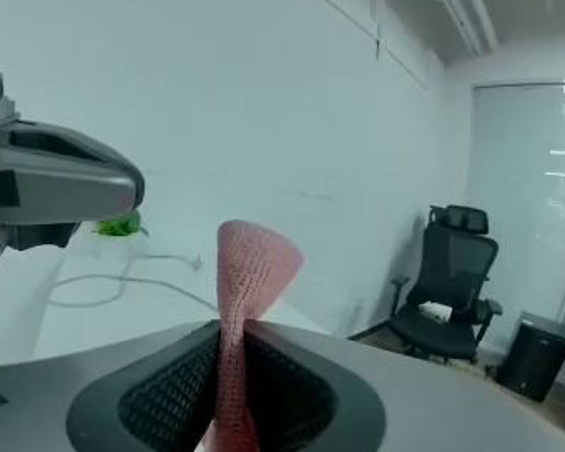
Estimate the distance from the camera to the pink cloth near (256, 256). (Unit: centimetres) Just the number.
12.1
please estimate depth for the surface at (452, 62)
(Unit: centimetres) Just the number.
220.4
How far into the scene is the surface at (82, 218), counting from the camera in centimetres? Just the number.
10.0
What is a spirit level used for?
It is used to check whether a surface is perfectly horizontal or vertical.
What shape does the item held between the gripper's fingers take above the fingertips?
It fans out into a rounded flap that is wider at the top than where it is pinched.
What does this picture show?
A gripper holds up a piece of pink cloth in a white-walled room, with a white table, a green plant, part of a grey machine and a black office chair in view.
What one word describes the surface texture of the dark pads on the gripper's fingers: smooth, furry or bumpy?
Bumpy
